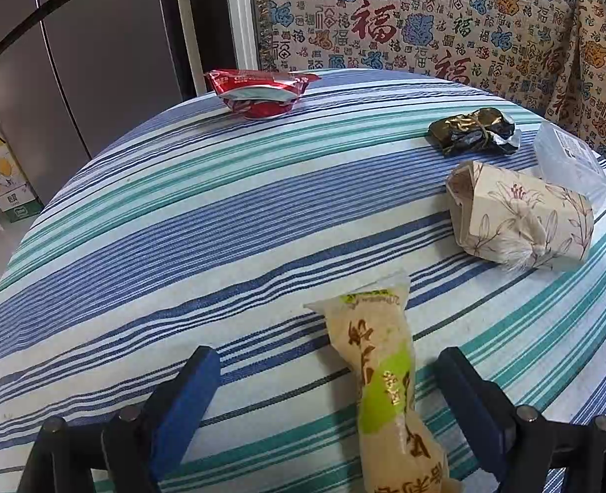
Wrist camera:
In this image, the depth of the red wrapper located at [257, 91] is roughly 0.209 meters.
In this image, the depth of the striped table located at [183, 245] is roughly 0.160 meters.
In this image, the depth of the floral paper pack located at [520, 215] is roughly 0.118 meters.
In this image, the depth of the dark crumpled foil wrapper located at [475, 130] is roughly 0.198 meters.
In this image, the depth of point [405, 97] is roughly 0.287 meters.
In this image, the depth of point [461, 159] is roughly 0.206 meters.
